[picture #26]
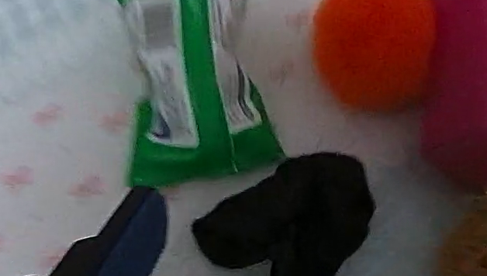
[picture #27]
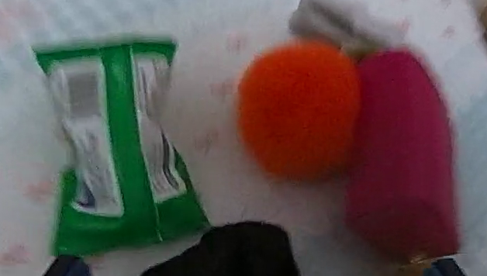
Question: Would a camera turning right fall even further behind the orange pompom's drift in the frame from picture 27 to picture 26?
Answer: no

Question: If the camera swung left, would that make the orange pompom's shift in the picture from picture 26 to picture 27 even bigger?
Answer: no

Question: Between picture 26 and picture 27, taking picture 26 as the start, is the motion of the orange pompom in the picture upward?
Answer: no

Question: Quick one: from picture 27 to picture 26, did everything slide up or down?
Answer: up

